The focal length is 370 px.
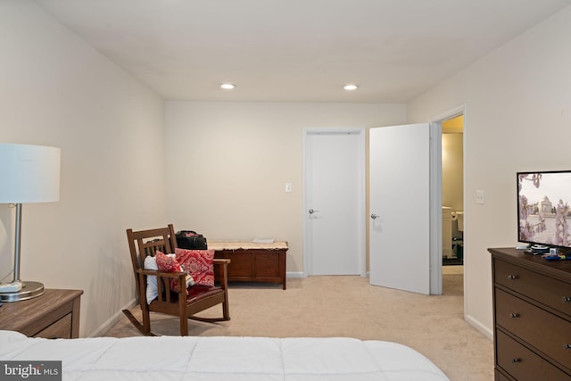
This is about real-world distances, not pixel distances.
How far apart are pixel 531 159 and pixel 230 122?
11.6 feet

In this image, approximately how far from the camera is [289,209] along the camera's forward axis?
5.07 m

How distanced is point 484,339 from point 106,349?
2.98 meters

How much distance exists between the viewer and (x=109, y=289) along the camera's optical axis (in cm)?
333

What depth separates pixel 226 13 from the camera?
95.4 inches

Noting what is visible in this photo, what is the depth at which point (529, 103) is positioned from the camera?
2.67 metres

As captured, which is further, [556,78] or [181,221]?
[181,221]

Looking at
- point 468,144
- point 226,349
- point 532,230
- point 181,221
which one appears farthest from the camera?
point 181,221

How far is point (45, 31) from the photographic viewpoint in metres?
2.38

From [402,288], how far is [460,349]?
1629 mm

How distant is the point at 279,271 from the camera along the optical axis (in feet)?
15.0

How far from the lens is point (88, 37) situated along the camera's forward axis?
2803 millimetres

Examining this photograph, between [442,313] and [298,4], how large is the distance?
3.15m

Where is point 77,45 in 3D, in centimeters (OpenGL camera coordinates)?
(-157, 109, -277)

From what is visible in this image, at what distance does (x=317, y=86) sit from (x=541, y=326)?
10.3 feet

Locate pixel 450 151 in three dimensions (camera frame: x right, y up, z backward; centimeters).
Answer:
(294, 70, -656)

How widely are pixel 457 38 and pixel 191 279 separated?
2950mm

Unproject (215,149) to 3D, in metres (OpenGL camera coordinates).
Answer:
(-0.95, 0.56, -5.01)

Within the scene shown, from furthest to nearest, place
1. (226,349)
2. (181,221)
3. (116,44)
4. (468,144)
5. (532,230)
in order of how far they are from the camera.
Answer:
(181,221)
(468,144)
(116,44)
(532,230)
(226,349)

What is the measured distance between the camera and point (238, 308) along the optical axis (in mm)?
3828

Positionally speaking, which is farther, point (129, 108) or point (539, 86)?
point (129, 108)

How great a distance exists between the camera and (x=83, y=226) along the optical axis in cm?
287

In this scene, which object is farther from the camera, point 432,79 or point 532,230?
point 432,79
